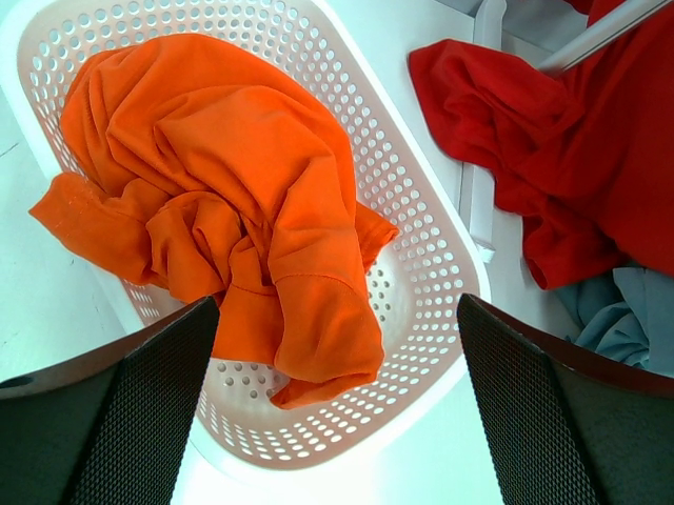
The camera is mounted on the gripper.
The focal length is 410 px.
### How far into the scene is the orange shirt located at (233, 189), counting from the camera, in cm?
26.2

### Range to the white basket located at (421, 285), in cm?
36.5

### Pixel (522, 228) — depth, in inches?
18.6

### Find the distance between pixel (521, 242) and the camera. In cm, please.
46.6

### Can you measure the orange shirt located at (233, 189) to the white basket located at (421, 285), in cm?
18.7

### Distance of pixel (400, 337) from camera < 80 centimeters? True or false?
True.

